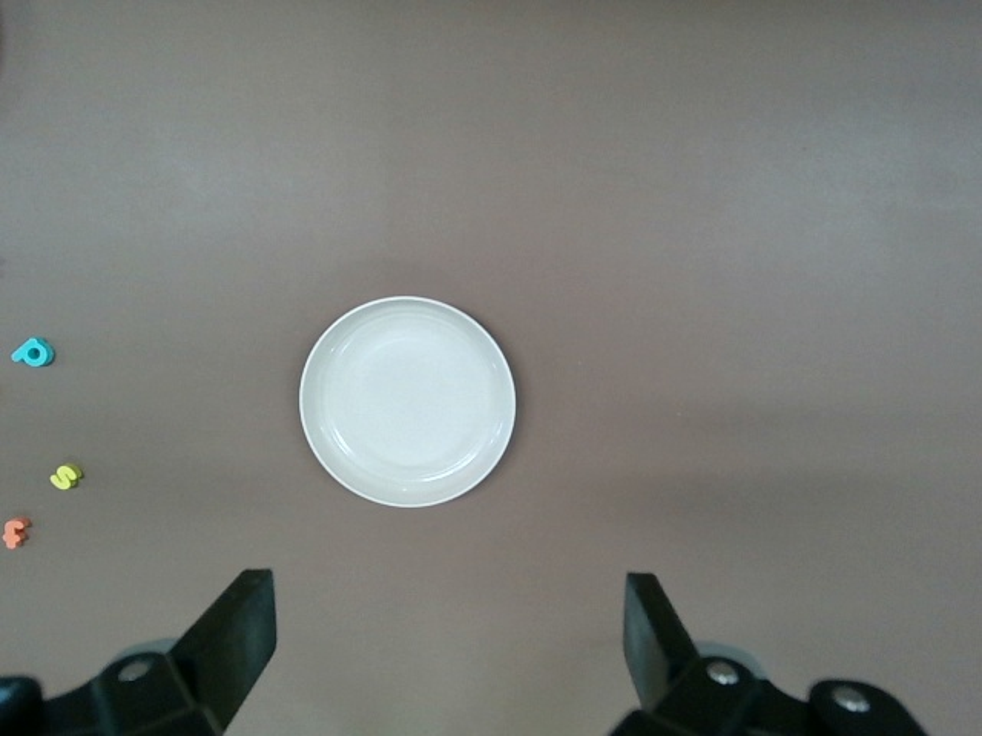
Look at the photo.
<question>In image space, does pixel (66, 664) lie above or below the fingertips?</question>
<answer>In the picture, pixel (66, 664) is below the fingertips.</answer>
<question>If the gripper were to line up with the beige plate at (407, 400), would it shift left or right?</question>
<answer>The side of the gripper that the beige plate at (407, 400) is on is the left.</answer>
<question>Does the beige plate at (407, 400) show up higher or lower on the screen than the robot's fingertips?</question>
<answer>In the photo, the beige plate at (407, 400) appears higher than the robot's fingertips.</answer>
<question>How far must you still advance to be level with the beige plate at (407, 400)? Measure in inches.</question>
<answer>To be level with the beige plate at (407, 400), the gripper must still advance 15.7 inches.</answer>
